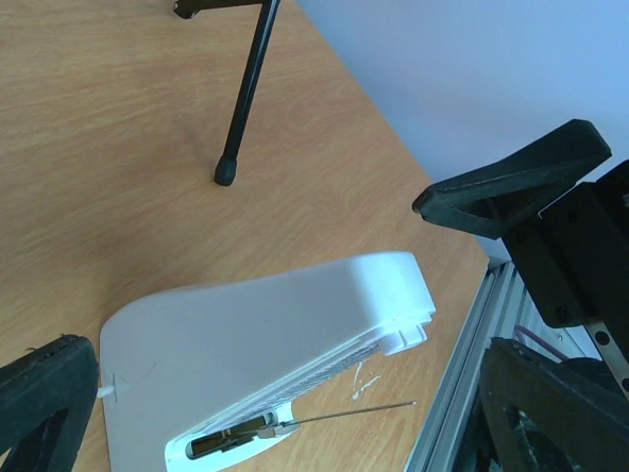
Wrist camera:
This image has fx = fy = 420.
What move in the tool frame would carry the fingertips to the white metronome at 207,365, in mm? left 36 mm, down 68 mm, forward 64 mm
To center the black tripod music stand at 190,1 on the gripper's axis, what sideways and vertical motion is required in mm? left 103 mm, up 83 mm
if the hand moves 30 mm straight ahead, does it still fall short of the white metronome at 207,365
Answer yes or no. yes
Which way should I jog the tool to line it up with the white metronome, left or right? left
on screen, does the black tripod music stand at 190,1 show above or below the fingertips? above
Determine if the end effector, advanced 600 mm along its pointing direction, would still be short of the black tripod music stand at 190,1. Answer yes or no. no
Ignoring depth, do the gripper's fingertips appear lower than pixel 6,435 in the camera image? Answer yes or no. no
